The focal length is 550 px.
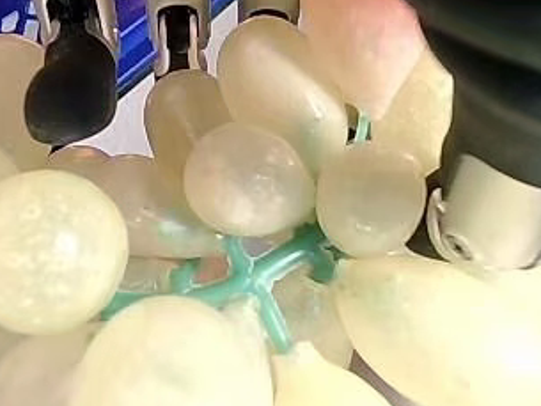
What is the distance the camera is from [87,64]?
10.4 centimetres

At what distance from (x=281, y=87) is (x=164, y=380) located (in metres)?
0.057

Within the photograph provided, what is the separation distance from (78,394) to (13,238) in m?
0.026

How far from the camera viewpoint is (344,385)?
0.100m

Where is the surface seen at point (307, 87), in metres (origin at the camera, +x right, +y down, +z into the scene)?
(0.007, -0.022, 0.107)

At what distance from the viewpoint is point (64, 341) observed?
0.092 metres

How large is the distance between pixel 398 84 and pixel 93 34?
6.3 cm

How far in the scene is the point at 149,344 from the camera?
0.288 ft

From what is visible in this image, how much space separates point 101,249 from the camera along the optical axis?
8.9 centimetres

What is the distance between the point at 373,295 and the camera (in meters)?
0.100

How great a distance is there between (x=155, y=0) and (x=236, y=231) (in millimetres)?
75

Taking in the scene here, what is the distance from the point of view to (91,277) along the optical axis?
88 mm

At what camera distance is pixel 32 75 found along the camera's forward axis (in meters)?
0.112

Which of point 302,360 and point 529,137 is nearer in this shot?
point 529,137

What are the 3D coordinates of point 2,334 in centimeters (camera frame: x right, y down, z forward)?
(-5.1, 2.5, 10.4)

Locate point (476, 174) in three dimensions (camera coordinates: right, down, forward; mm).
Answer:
(28, -4, 81)

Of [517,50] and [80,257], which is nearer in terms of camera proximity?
[517,50]

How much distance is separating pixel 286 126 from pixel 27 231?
0.165ft

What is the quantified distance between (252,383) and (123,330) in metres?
0.023

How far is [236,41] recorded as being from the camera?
4.32 inches

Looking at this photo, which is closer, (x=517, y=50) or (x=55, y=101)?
(x=517, y=50)
